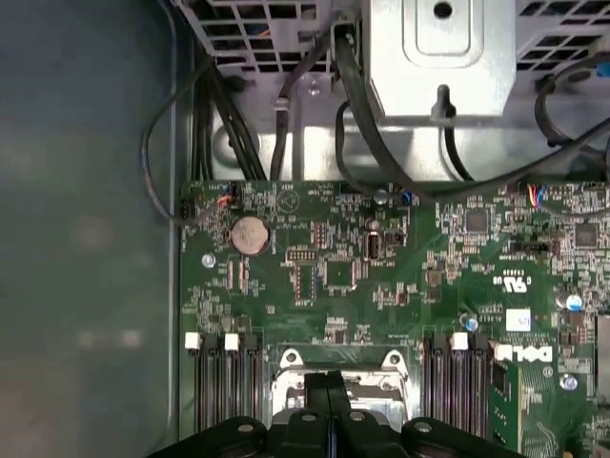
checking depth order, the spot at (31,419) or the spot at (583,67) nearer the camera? spot at (31,419)
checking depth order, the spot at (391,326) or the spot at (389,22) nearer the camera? spot at (389,22)
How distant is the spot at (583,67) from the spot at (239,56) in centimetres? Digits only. 17.7
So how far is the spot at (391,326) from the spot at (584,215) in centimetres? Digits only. 12.0
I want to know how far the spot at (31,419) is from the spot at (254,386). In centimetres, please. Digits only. 11.6
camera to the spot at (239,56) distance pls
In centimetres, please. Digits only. 19.6
